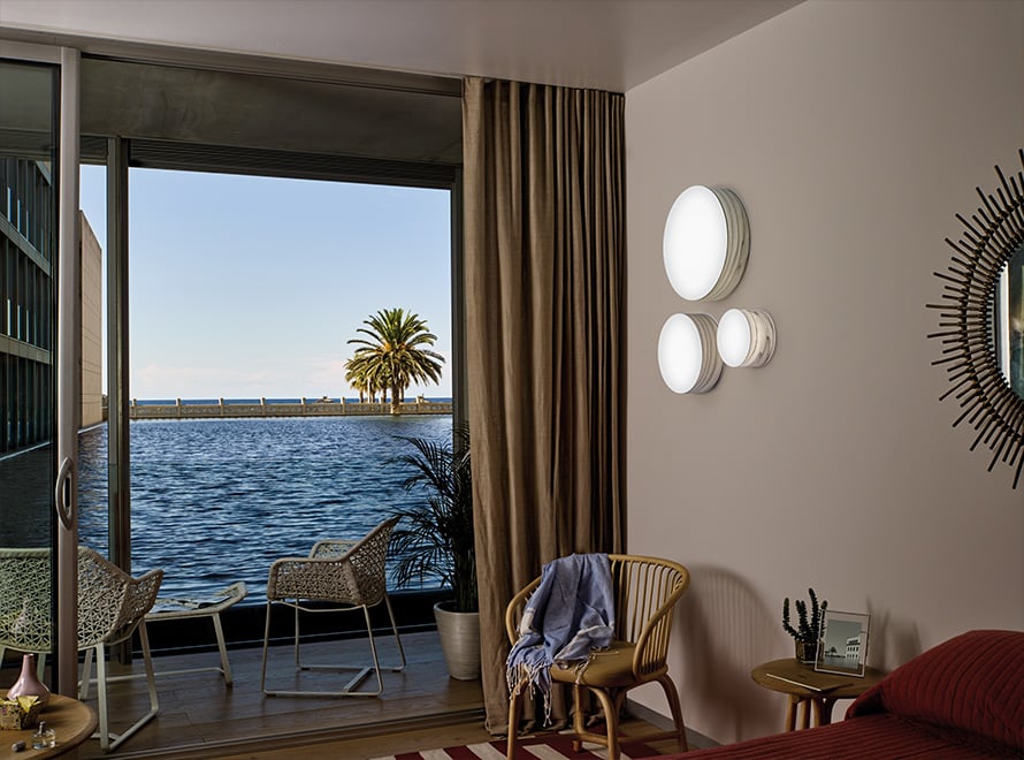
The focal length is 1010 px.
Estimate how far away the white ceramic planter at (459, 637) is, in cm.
483.2
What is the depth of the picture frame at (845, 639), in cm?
297.3
